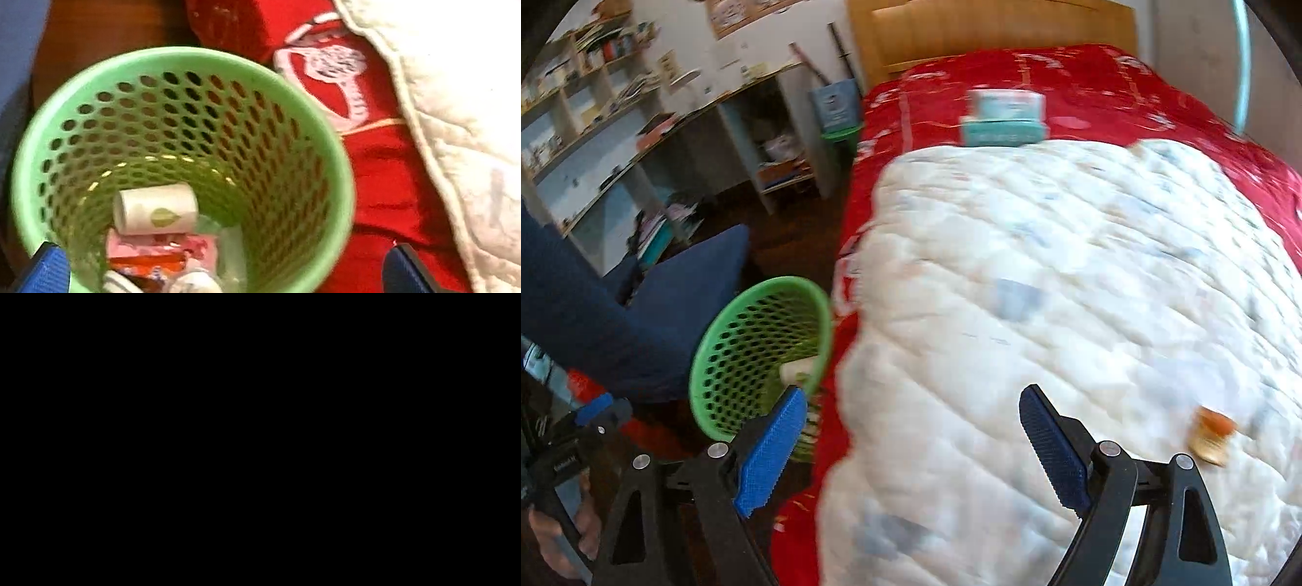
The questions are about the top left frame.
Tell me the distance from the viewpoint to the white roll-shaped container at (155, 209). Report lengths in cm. 46.0 cm
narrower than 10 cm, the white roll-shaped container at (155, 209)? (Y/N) Y
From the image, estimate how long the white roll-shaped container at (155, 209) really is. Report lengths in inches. 3.8 in
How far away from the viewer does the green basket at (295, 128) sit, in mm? 392 mm
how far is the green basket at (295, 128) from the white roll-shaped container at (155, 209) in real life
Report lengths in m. 0.183 m
